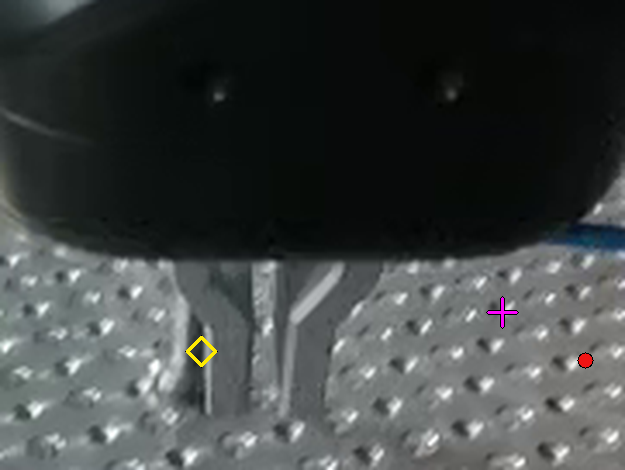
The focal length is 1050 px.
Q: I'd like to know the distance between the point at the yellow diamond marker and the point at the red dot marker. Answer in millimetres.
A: 107 mm.
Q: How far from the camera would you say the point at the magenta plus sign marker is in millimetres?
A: 313 mm.
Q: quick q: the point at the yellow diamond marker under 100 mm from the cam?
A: No.
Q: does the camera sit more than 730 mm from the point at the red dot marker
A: No.
